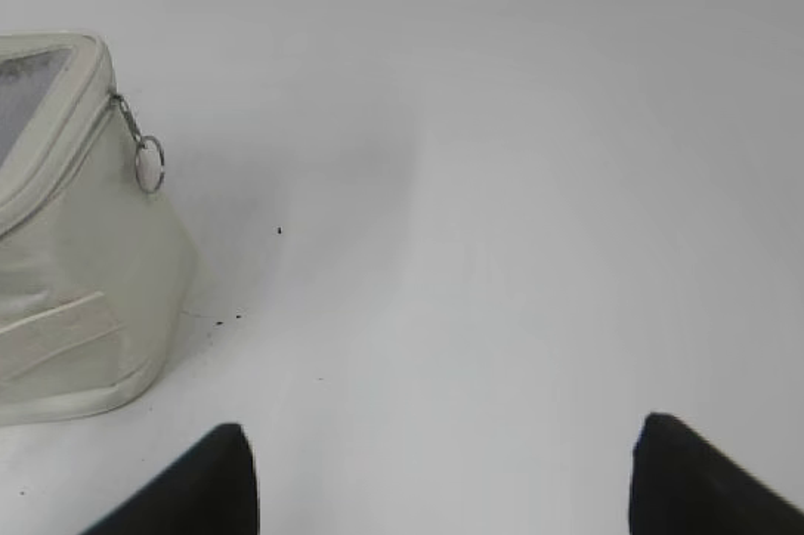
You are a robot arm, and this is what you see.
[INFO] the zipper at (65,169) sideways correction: Left by 0.16 m.
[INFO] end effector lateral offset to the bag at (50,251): Left by 0.16 m.
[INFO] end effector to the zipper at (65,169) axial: 0.22 m.
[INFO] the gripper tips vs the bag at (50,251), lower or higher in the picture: Lower.
